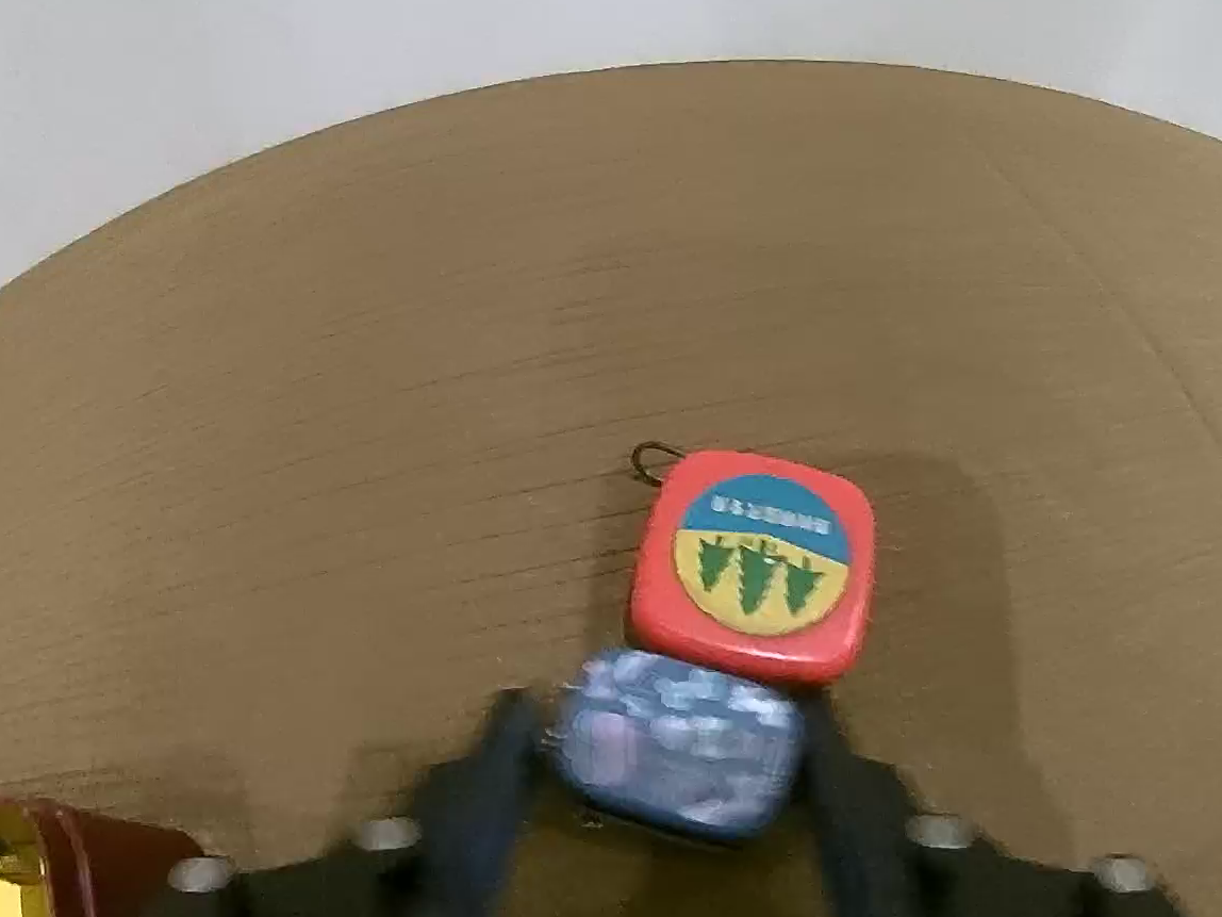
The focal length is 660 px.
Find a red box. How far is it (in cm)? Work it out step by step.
Location: (754, 573)
Edges: (644, 537), (871, 595)
Span in pixels = sqrt((871 - 644)^2 + (595 - 537)^2) = 234 px
Physical span: about 4.4 cm
Depth = focal length * physical span / span in pixels = 660 * 4.4 / 234 = 12.4 cm
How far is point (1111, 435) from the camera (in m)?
0.165
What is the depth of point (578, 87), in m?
0.250
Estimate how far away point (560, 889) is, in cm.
11.5
